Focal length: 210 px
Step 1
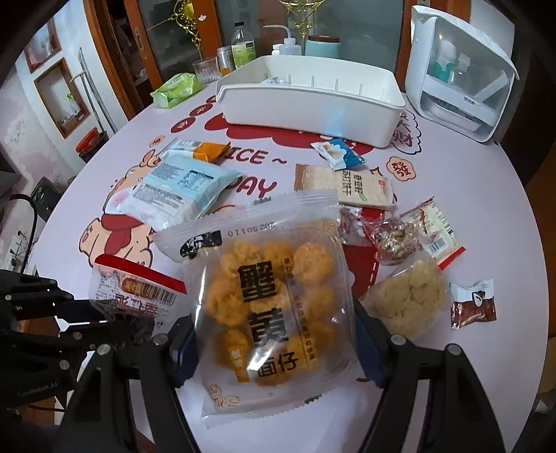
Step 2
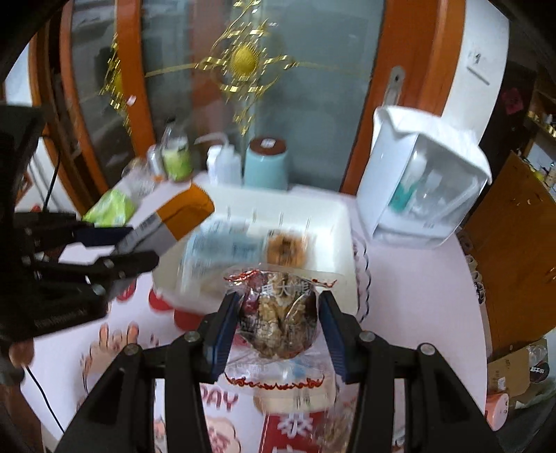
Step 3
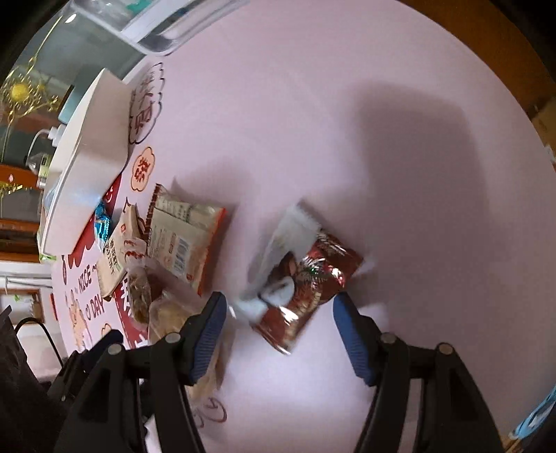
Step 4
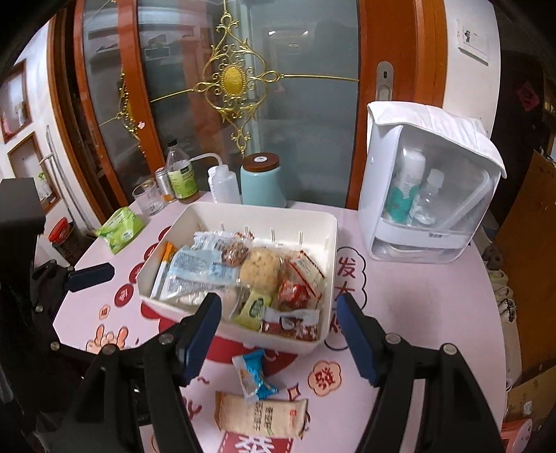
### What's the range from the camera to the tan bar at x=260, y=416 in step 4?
about 21.0 cm

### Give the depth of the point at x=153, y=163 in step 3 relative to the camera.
about 19.2 cm

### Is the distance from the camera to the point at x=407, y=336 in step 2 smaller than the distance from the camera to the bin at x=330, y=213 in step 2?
yep

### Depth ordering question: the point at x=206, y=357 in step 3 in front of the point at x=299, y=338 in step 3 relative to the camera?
yep

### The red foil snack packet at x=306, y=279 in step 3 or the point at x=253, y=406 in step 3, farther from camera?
the point at x=253, y=406 in step 3

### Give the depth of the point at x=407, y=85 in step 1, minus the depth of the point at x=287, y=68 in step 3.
22.1 cm

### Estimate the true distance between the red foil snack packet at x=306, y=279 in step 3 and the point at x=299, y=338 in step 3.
about 4.5 cm

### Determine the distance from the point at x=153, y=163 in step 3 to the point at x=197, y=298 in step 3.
about 15.2 cm

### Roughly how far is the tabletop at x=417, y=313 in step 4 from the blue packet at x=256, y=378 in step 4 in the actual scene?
about 29.4 cm

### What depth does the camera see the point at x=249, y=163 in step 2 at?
about 45.3 cm

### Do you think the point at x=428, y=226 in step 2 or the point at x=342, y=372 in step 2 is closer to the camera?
the point at x=342, y=372 in step 2

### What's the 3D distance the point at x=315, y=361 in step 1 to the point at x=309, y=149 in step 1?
about 28.3 cm

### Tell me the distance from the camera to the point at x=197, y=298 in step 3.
about 15.5 cm

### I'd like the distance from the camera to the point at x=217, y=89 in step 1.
about 29.5 cm

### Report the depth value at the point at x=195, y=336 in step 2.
about 7.7 cm

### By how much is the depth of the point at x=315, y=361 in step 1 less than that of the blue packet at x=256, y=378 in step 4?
16.1 cm

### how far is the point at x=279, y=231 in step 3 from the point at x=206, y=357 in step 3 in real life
about 8.0 cm

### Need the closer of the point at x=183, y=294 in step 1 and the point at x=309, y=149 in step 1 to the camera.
the point at x=183, y=294 in step 1

